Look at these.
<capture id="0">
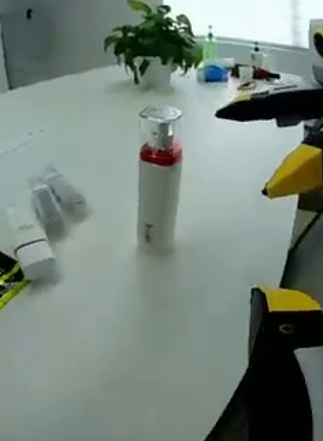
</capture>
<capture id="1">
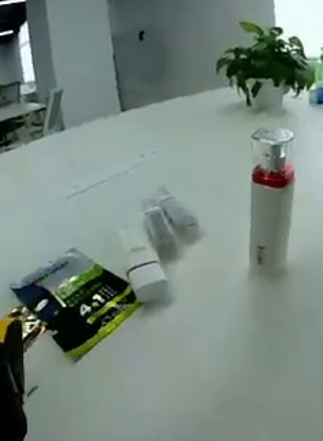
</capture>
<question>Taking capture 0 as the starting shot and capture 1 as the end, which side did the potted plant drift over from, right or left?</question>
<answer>Left</answer>
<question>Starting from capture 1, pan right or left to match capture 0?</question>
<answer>Right</answer>
